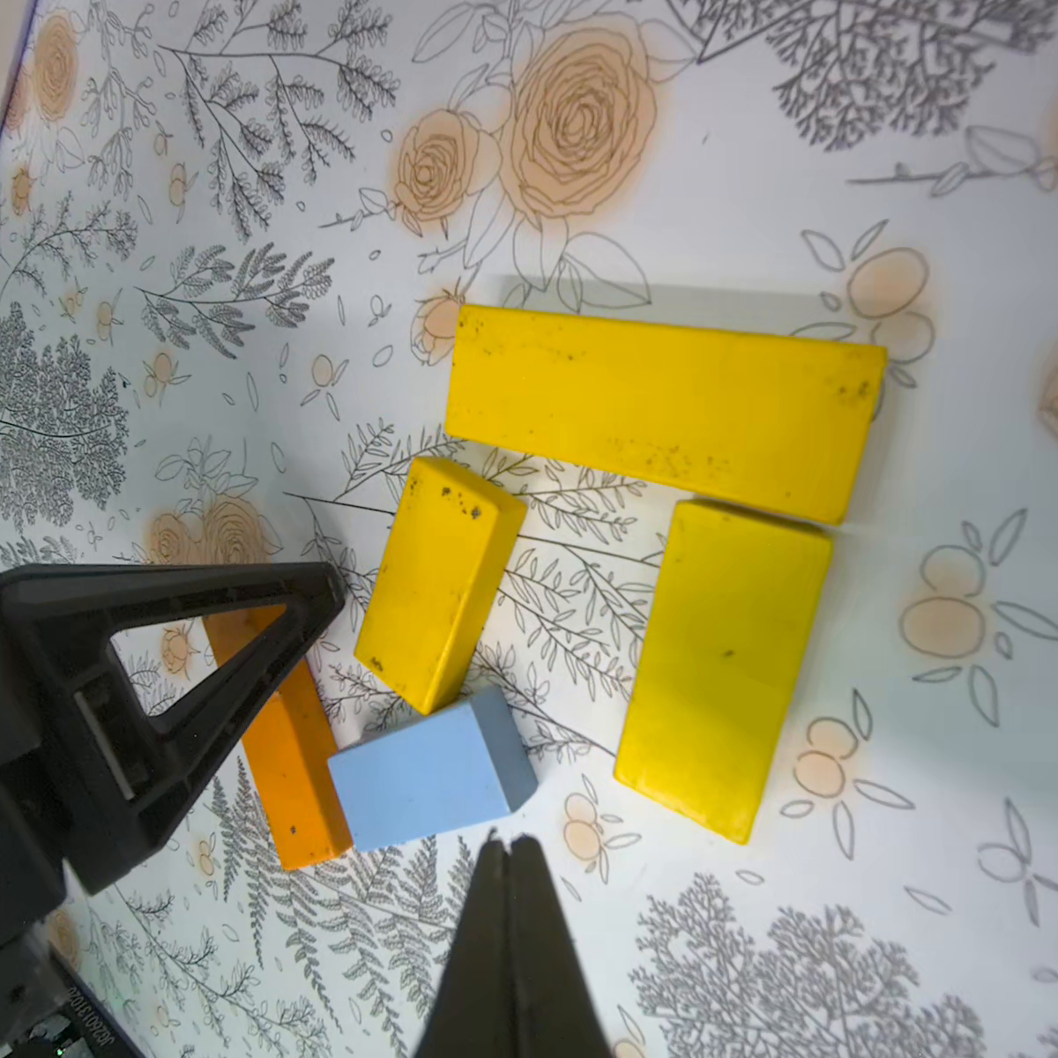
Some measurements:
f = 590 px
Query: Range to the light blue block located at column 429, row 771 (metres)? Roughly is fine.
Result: about 0.16 metres
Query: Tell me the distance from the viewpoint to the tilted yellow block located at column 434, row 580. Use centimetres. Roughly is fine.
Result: about 15 centimetres
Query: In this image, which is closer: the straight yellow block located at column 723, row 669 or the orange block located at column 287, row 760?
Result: the straight yellow block
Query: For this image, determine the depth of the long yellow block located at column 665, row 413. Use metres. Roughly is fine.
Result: about 0.12 metres
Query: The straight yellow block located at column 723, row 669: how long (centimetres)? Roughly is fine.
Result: about 6 centimetres
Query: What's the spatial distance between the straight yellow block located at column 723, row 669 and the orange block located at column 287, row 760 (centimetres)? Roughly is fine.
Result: about 14 centimetres
